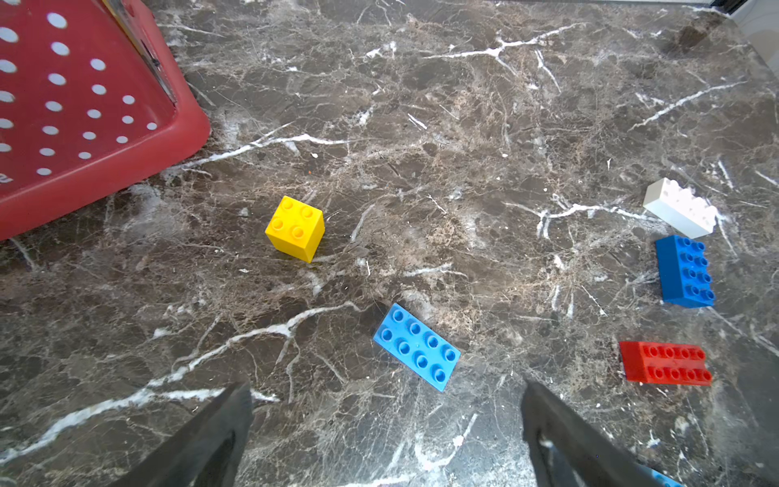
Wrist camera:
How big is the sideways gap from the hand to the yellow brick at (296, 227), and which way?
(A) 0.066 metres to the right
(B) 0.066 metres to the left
B
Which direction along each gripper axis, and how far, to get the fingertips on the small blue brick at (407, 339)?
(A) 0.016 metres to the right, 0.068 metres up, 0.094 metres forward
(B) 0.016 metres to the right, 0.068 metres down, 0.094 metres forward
B
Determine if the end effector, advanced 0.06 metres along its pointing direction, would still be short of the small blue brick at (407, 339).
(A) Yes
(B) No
A
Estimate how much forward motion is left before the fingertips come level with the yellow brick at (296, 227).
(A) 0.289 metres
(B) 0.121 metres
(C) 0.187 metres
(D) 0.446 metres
B
